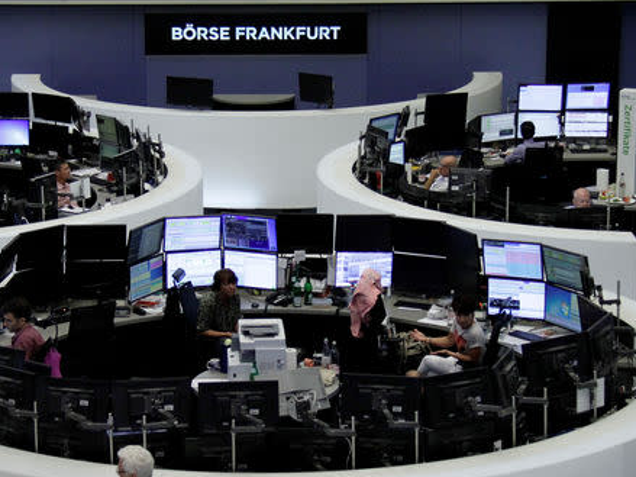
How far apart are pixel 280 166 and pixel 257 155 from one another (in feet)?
0.87

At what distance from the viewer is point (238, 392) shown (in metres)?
7.83

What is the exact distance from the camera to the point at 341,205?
41.6 feet

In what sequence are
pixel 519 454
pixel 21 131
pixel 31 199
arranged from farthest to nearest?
pixel 21 131 > pixel 31 199 > pixel 519 454

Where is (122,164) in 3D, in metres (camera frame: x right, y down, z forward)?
(-1.65, -0.63, 13.42)

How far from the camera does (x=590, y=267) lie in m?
11.4

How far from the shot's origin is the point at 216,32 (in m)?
17.2

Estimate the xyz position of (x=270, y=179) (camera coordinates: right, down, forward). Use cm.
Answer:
(-49, -61, 1634)

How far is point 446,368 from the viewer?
29.7ft

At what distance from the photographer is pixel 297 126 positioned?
16206 mm

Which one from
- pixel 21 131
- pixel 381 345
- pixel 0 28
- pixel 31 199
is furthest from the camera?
pixel 0 28

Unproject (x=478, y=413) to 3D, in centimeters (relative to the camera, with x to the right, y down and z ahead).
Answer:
(81, 88, 797)

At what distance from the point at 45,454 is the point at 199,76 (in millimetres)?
10847

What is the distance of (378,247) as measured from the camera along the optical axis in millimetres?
11138

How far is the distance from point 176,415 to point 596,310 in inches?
116

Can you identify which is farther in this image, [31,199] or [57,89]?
[57,89]

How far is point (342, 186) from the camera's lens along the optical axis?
1304cm

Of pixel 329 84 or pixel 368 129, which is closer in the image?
pixel 368 129

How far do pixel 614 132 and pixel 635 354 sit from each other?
762 cm

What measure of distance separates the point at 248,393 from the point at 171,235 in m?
3.56

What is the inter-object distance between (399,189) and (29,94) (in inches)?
164

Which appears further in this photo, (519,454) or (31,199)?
(31,199)

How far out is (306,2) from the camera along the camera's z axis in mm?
16071
